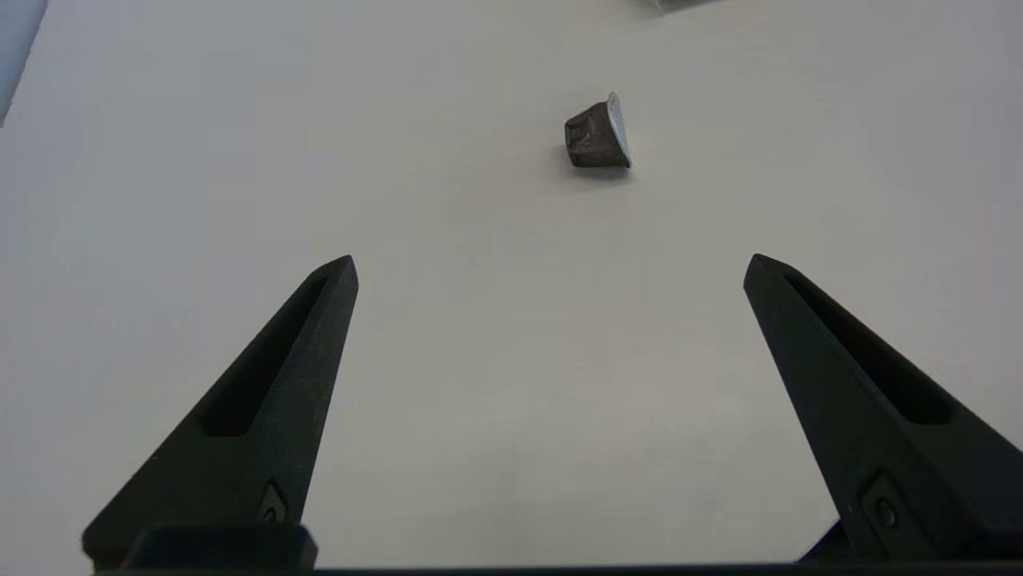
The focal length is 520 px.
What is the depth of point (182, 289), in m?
0.26
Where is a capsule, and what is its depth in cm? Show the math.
Position in the image: (598, 136)
Edge pixels: (589, 107), (601, 167)
Size in pixels = √((601 − 589)² + (167 − 107)²) = 61 px
Physical size ≈ 2.8 cm
Depth = focal length × physical size / size in pixels = 520 × 2.8 / 61 = 23.9 cm
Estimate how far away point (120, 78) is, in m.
0.33
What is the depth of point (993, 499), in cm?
6.3
